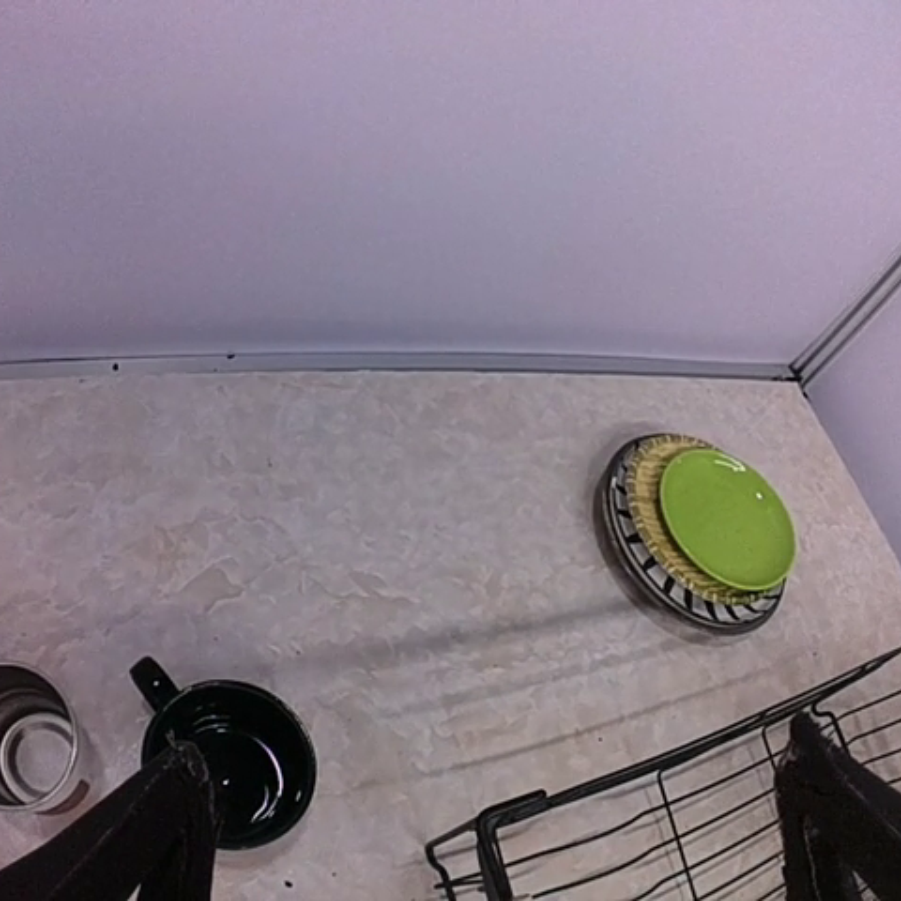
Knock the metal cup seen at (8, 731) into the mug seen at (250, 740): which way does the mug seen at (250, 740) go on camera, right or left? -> right
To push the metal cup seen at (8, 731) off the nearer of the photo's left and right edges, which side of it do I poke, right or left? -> right
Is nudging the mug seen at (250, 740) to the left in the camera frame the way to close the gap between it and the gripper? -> no
